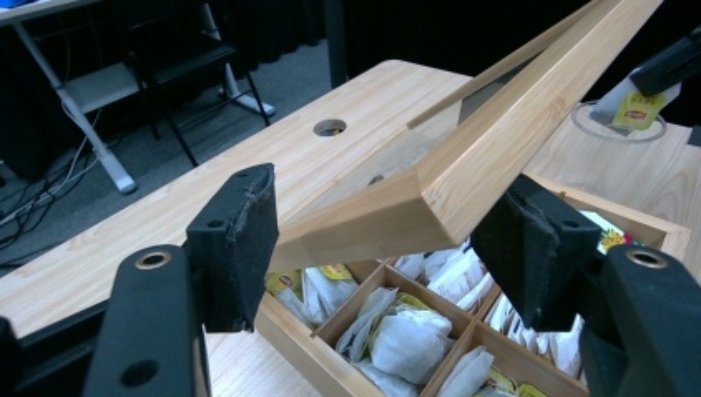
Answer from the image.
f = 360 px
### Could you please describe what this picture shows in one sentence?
A robot gripper's dark fingers are near the raised lid of a wooden box with compartments full of tea bags and packets, on a light wooden table.

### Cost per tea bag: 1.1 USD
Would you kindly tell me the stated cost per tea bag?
1.1 USD

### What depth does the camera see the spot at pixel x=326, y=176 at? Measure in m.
0.45 metres

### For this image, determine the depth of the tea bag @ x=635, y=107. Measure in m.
0.29 metres

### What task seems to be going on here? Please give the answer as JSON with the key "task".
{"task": "opening or closing the lid of a wooden tea box"}

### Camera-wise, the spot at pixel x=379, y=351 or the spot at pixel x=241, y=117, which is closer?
The spot at pixel x=379, y=351

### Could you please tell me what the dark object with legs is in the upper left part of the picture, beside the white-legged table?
It is a black chair.

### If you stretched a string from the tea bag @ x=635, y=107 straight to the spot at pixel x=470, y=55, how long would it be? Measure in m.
0.68 metres

